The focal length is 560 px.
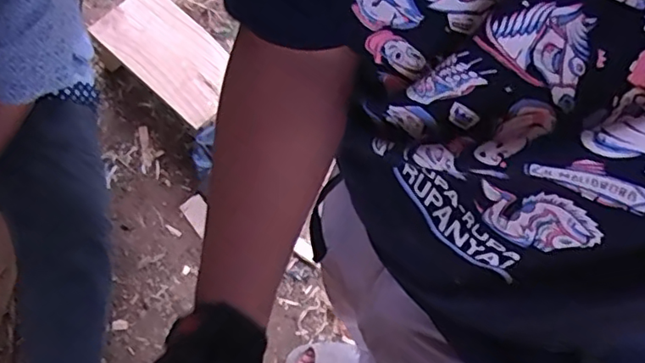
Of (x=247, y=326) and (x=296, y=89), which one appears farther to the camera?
(x=296, y=89)

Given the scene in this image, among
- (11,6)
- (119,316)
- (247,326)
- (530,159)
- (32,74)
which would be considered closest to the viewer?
(530,159)

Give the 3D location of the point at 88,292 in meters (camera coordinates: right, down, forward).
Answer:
(-0.420, 0.199, 0.983)

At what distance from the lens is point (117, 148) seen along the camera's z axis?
1.28 m

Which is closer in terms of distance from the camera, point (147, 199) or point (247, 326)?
point (247, 326)

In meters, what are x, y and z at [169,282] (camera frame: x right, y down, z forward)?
(-0.331, 0.217, 1.203)

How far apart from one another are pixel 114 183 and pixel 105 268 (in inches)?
10.97

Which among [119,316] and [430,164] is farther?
[119,316]

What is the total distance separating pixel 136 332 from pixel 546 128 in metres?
1.05

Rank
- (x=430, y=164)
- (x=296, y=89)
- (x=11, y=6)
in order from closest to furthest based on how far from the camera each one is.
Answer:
(x=430, y=164) → (x=296, y=89) → (x=11, y=6)

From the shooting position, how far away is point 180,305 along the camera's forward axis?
46.71 inches

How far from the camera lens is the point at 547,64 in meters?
0.22

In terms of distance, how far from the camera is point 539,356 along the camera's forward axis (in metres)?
0.43

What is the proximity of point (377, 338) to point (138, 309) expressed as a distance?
72.6 cm

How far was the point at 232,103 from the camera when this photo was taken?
0.41 meters

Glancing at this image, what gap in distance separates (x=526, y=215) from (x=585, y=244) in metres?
0.03

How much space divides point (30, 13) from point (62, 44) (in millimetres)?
95

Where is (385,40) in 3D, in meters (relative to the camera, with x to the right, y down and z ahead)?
(0.032, -0.074, 0.296)

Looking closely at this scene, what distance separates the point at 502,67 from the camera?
24.1 centimetres

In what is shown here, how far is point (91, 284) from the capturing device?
0.99 meters

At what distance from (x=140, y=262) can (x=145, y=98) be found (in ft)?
1.31

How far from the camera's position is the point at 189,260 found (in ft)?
4.09

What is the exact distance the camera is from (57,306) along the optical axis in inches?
36.97
